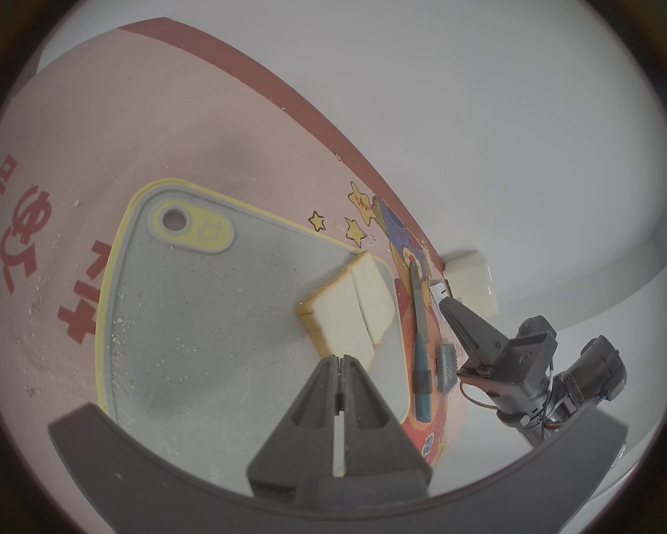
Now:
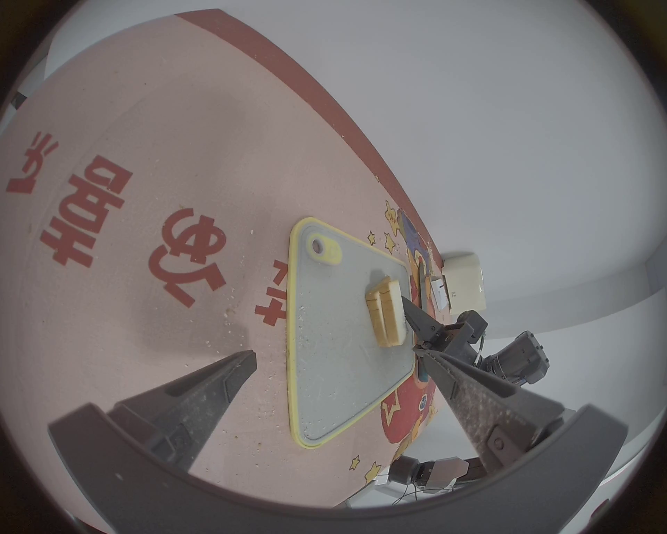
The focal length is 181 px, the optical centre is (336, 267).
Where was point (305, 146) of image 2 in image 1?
[204, 109]
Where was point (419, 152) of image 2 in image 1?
[391, 131]
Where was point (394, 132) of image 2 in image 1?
[356, 111]
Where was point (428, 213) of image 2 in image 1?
[418, 208]
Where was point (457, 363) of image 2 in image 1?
on the gripper
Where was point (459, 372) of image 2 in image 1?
on the gripper
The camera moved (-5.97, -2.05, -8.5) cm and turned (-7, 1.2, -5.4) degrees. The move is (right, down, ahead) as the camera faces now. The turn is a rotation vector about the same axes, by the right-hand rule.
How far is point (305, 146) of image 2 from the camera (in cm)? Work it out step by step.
Same point in image 1: (204, 109)
Lens distortion: too large to triangulate
Estimated depth ~ 15.6 cm
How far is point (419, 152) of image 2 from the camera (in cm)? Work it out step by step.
Same point in image 1: (391, 131)
Lens distortion: too large to triangulate
Estimated depth ~ 32.7 cm
